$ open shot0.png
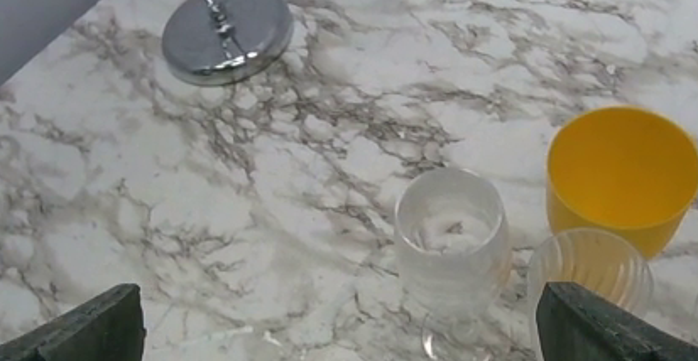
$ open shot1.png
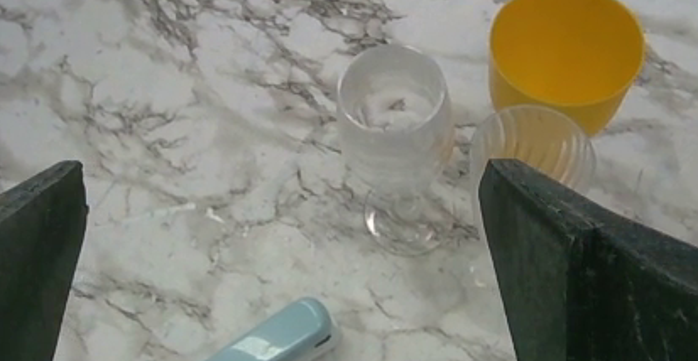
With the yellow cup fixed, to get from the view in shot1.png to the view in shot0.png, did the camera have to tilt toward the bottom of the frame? no
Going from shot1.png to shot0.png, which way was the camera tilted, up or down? up
